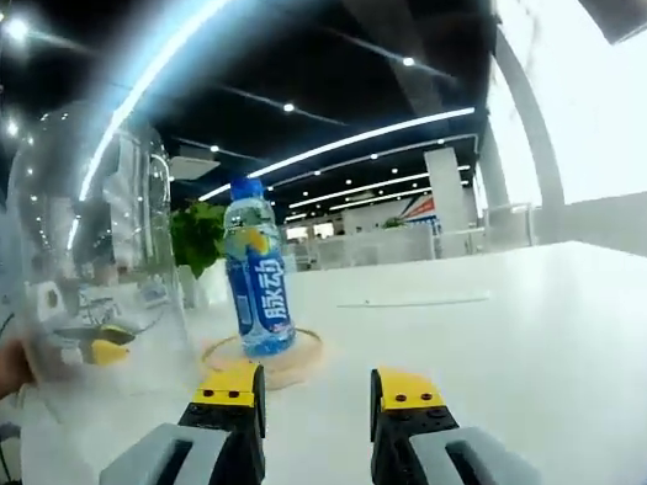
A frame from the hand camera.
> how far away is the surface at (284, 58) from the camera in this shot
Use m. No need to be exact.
Looks like 2.25 m.
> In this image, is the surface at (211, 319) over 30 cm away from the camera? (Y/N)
Y.
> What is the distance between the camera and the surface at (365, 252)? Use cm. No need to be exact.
Around 124 cm.
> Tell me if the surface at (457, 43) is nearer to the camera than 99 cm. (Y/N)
N.
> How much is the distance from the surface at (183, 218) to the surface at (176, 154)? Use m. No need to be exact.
Around 3.55 m, point to point.
